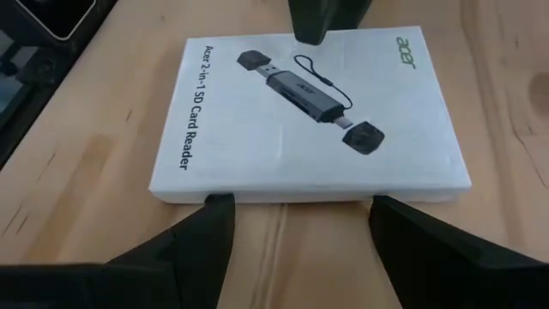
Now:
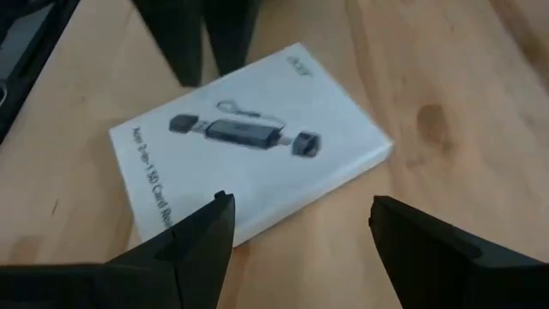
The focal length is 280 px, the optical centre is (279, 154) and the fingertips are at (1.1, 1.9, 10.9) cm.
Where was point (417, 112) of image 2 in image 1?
[530, 78]
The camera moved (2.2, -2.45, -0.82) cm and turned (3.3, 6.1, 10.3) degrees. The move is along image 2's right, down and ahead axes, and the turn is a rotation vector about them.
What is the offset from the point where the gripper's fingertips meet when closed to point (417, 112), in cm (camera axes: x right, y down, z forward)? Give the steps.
Same point in image 1: (530, 78)
Lens distortion: small
Without the rotation = (530, 78) rotated by (-3.3, -6.1, -10.3) degrees = (463, 64)
Shift in y = 64 − 112 = -48 px
Pixels from centre = 64 − 154 = -90 px
Depth = (focal length × move down − pixels from centre × move ahead) / shift = (280 × (-2.45) − (-90) × (-0.82)) / (-48) = (-686 − 73.8) / (-48) = -759.8 / (-48) = 15.8 cm
Right of the camera = (x − centre x) × depth / focal length = (417 − 279) × 15.8 / 280 = 7.8 cm
Down from the camera = (y − centre y) × depth / focal length = (112 − 154) × 15.8 / 280 = -2.4 cm
From the fingertips = (right, down, depth) − fingertips = (7.8, -2.4, 15.8) − (1.1, 1.9, 10.9) = (6.7, -4.3, 4.9) cm
Is that point where the fingertips would close? no
